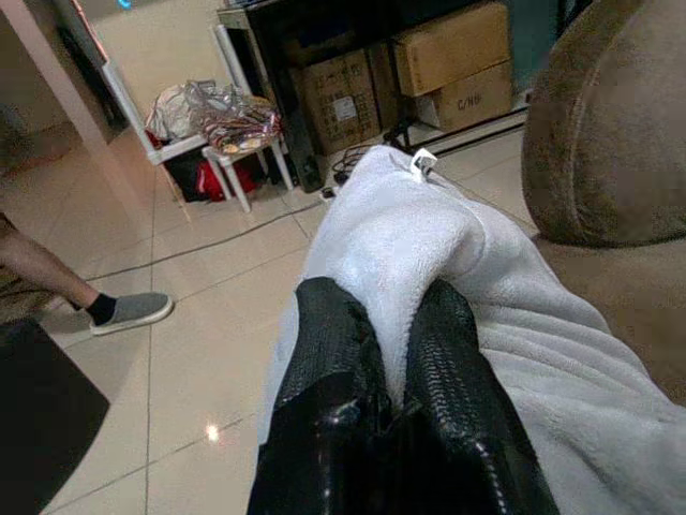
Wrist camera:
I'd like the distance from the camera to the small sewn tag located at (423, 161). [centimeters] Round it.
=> Around 16 cm.
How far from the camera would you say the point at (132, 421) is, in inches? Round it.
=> 41 in from the camera.
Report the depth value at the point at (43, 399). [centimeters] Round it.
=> About 93 cm.
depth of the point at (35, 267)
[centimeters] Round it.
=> Roughly 120 cm.
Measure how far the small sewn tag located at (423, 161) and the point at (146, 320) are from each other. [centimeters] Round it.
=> That's roughly 133 cm.
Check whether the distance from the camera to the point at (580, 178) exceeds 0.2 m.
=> yes
